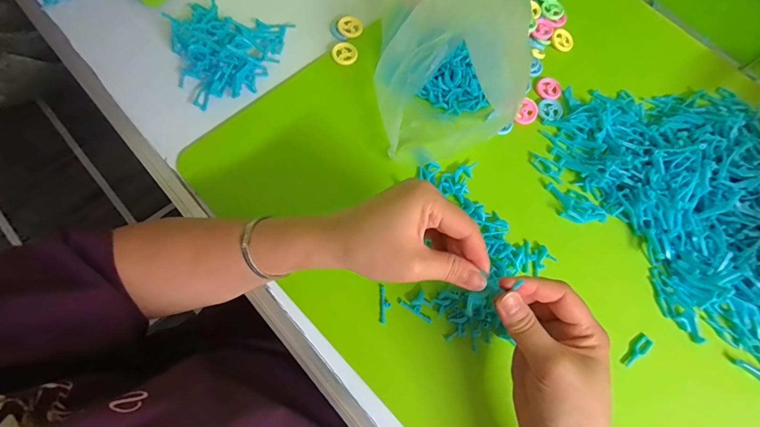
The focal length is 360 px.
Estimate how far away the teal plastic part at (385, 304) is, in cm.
33.5
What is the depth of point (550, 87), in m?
0.418
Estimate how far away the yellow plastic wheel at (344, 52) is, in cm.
40.5
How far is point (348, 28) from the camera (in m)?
0.414
